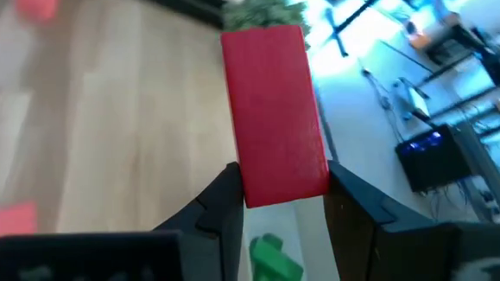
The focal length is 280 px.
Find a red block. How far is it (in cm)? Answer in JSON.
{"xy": [273, 105], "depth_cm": 9.6}
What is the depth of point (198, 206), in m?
0.071
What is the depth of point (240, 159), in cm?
9.4
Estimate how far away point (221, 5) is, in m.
0.560
